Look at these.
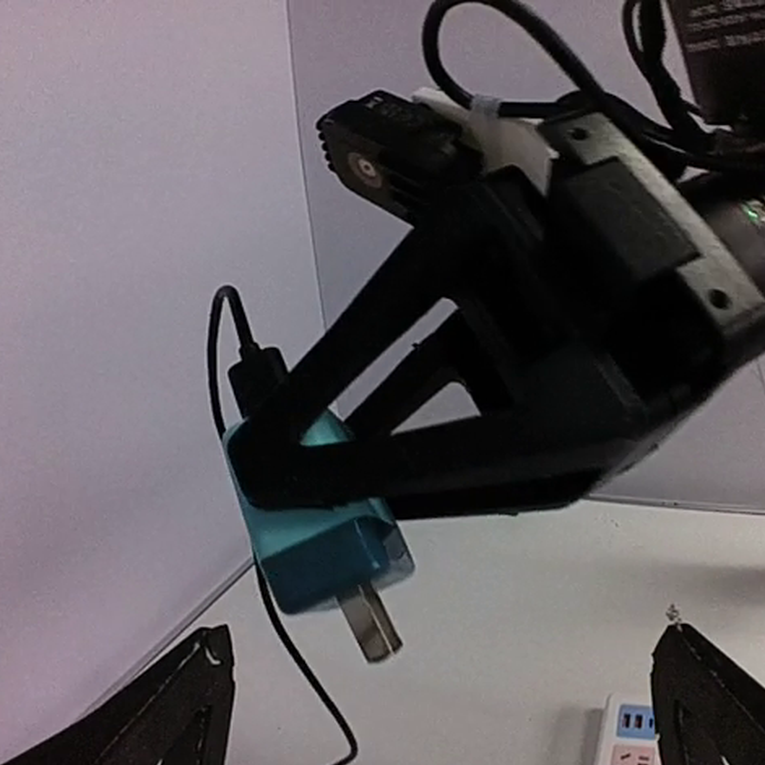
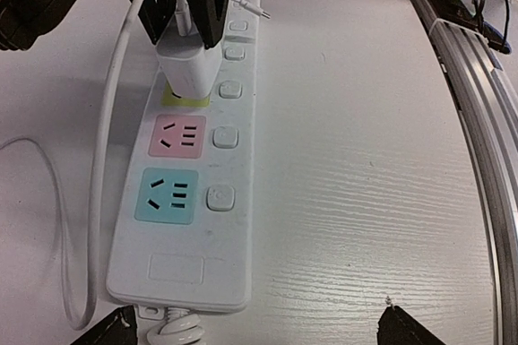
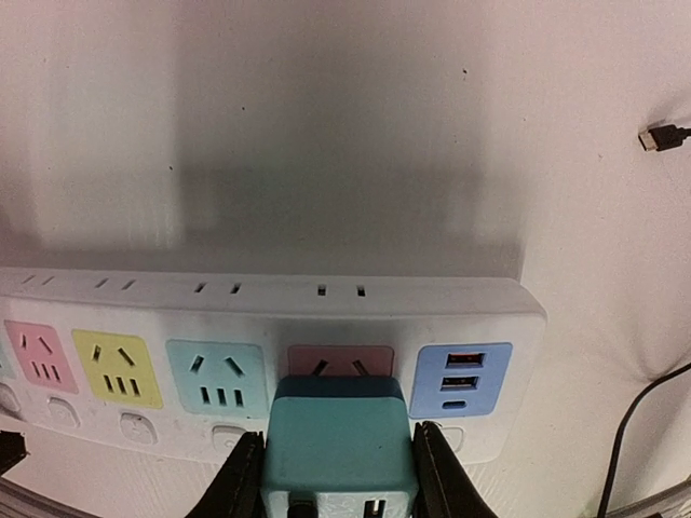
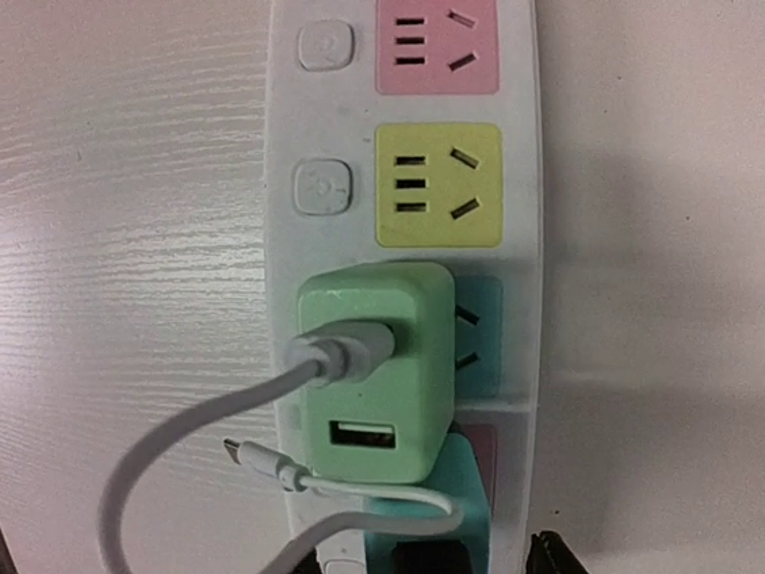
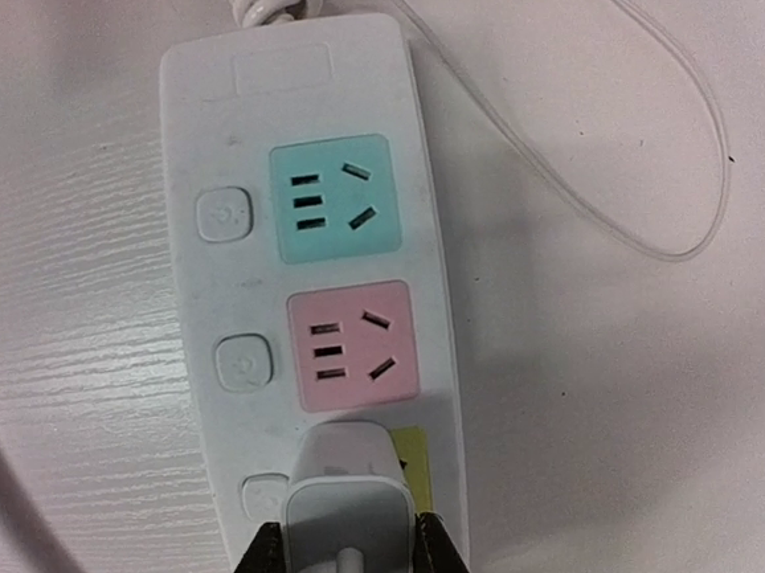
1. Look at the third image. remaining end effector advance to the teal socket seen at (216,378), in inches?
around 0.7 inches
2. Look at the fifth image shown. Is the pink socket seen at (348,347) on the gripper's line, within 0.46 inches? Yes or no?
no
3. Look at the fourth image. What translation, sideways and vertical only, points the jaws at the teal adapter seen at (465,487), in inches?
right by 0.3 inches, up by 0.8 inches
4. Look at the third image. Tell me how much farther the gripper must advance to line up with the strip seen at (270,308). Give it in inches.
around 0.9 inches
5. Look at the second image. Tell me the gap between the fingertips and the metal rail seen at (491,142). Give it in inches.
around 11.3 inches
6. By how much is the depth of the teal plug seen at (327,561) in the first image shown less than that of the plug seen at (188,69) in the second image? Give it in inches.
2.1 inches
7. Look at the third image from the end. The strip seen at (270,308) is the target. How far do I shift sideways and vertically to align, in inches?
left by 0.7 inches, up by 1.3 inches
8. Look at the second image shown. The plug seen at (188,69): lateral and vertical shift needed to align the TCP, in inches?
left by 1.5 inches, up by 2.8 inches
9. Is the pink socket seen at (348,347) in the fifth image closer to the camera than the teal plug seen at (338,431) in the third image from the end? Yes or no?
no
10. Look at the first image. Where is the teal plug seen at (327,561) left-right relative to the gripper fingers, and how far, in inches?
left by 0.9 inches
